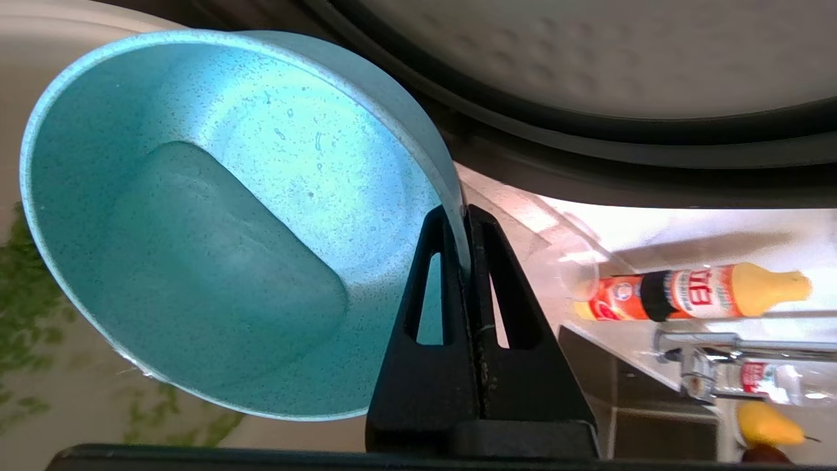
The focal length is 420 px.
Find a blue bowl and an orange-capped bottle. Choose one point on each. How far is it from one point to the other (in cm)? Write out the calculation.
Blue bowl: at (237, 165), depth ≈ 15.4 cm
Orange-capped bottle: at (736, 290), depth ≈ 43.5 cm
Offset in the image plane ≈ 40.3 cm
Depth offset = 43.5 - 15.4 = 28.1 cm
Distance = √(offset in the image plane² + depth offset²) = √(40.3² + 28.1²) = 49.1 cm
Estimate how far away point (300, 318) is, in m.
0.166
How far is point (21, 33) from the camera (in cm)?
21.6
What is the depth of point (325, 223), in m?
0.166
